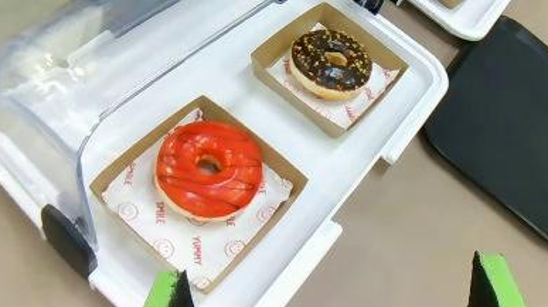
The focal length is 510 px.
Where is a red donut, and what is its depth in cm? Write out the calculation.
Pixel: (210, 161)
Opposite edges: (156, 170), (261, 170)
Size in the image = 261 - 156 = 105 px
Actual size ~ 9.1 cm
Distance = focal length * actual size / size in the image = 510 * 9.1 / 105 = 44.2 cm
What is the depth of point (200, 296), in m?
0.395
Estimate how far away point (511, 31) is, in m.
0.763
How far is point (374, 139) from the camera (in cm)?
54.2
